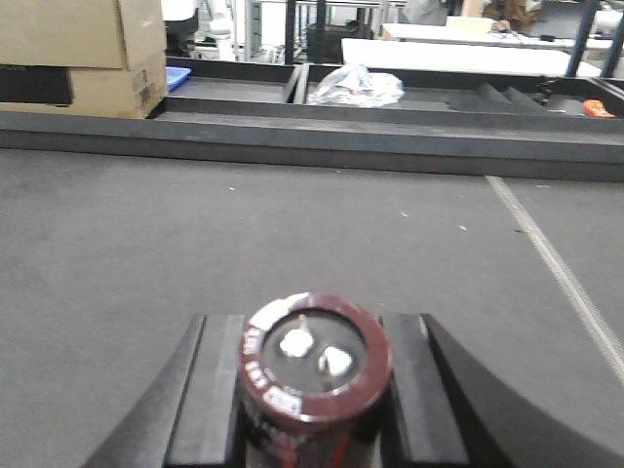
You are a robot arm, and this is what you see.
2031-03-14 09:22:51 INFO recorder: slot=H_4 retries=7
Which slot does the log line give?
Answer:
H_4
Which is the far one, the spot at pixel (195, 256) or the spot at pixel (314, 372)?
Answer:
The spot at pixel (195, 256)
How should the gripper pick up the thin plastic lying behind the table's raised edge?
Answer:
Pinch a raised fold gently and lift slowly so it doesn't slip or tear.
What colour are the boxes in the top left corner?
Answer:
Light brown
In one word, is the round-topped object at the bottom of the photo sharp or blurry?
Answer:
Blurry
